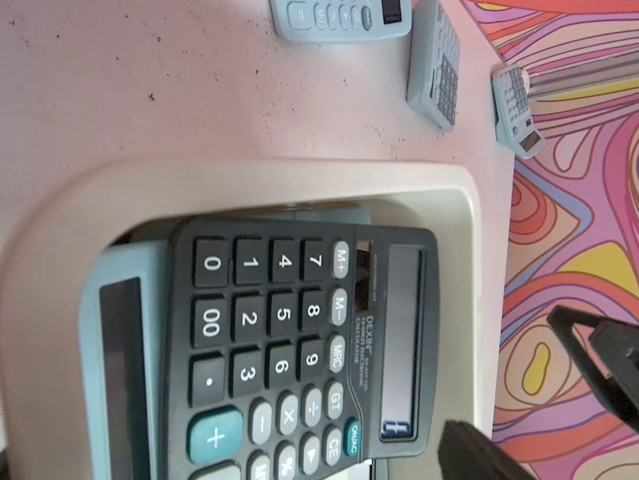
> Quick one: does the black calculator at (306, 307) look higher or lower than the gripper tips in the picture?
higher
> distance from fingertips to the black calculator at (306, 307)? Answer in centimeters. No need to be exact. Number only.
7
